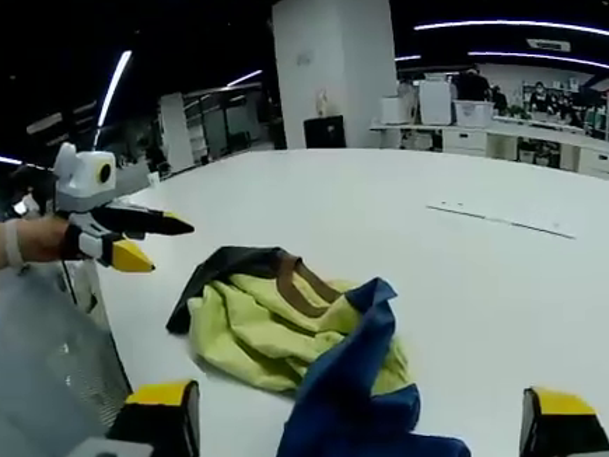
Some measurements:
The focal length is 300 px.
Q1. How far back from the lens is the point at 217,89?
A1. In camera coordinates, the point at 217,89 has a depth of 5.274 m.

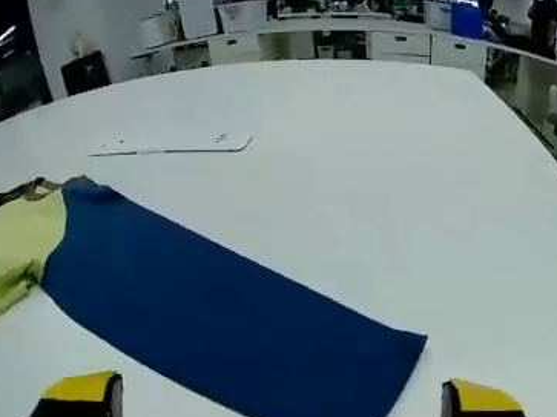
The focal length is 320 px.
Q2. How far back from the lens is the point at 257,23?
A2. In camera coordinates, the point at 257,23 has a depth of 2.045 m.

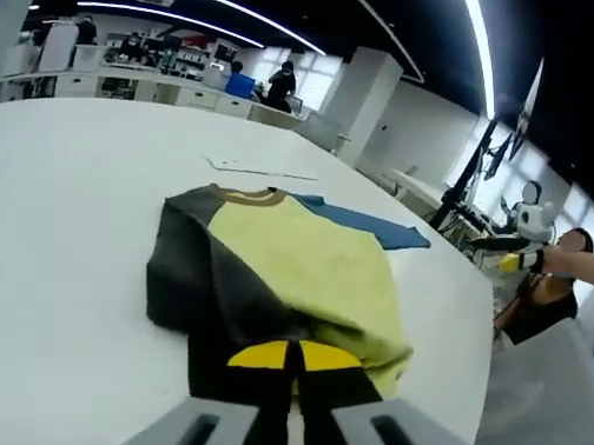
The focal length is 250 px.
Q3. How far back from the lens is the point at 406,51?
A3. In camera coordinates, the point at 406,51 has a depth of 3.195 m.

